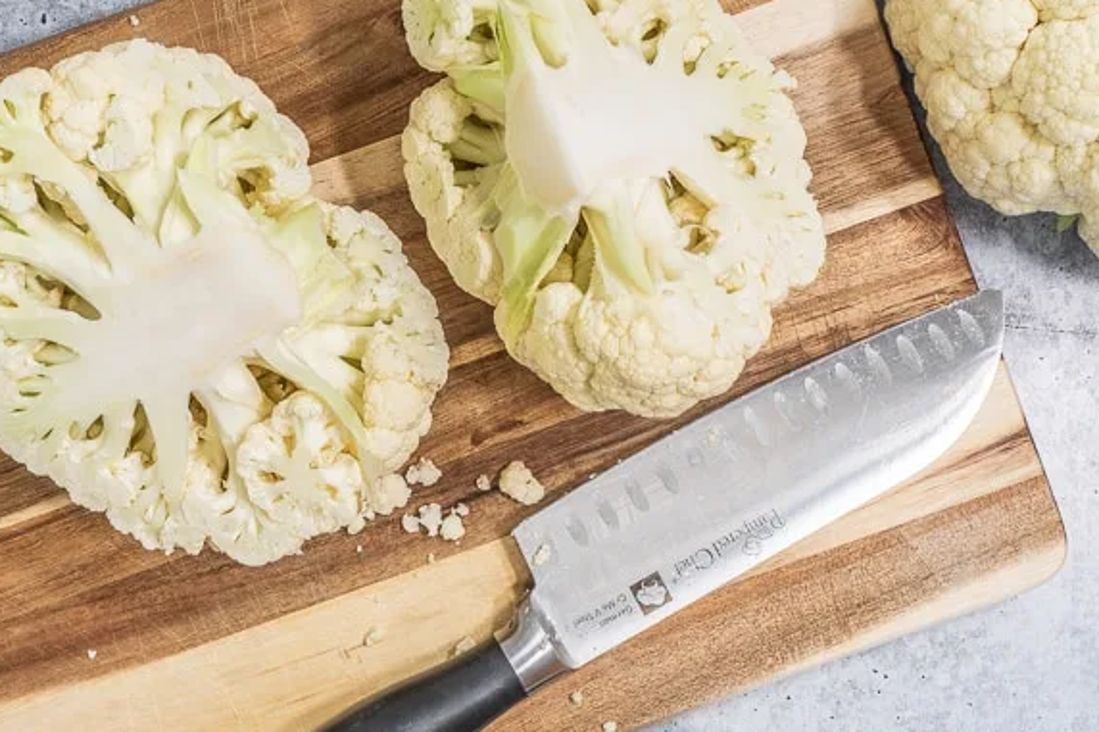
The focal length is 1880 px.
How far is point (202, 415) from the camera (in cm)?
60.3
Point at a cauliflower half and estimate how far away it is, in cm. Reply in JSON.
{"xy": [600, 152], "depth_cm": 56.8}
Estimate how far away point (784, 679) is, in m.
0.64
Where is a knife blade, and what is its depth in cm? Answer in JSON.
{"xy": [756, 477], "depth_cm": 61.0}
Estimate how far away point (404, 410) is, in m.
0.59
